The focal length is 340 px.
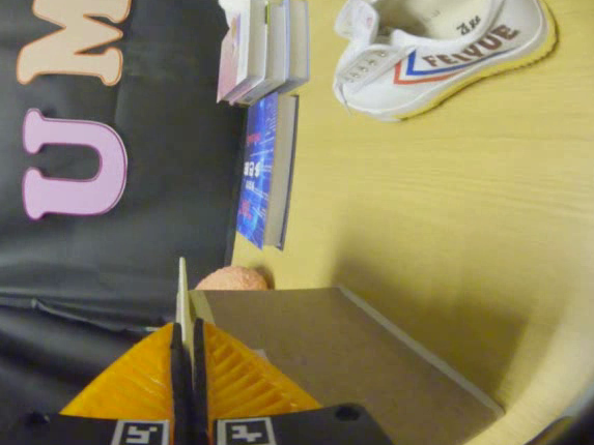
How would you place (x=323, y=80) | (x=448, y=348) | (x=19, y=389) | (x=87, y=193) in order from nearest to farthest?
(x=448, y=348) < (x=323, y=80) < (x=19, y=389) < (x=87, y=193)

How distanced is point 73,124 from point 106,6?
1.330ft

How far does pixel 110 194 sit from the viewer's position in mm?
773

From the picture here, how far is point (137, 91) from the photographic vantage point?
2.404ft

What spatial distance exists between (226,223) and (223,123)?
30.4 centimetres

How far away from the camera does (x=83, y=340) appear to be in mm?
718

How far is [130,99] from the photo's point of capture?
0.731 metres

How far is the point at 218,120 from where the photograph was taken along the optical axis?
82.8cm

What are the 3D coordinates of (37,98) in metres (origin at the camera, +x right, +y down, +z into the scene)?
(-0.647, -0.371, 0.634)

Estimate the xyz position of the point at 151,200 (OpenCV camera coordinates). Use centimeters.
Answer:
(-37.1, -6.4, 81.7)

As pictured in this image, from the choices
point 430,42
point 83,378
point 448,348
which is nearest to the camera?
point 430,42

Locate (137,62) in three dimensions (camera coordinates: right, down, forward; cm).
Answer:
(-38.4, -47.6, 71.1)

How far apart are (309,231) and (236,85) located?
290 mm

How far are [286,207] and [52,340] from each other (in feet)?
2.403

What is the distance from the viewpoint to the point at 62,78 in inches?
25.45

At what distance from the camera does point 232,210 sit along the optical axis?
898 millimetres

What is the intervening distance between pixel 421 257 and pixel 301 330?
115 mm

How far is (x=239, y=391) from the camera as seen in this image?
0.302ft

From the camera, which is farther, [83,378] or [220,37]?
[220,37]

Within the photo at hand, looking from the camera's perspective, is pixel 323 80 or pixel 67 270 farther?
pixel 67 270

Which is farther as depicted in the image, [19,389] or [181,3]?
[181,3]

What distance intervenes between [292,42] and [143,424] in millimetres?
526

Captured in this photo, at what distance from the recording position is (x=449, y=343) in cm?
21.0
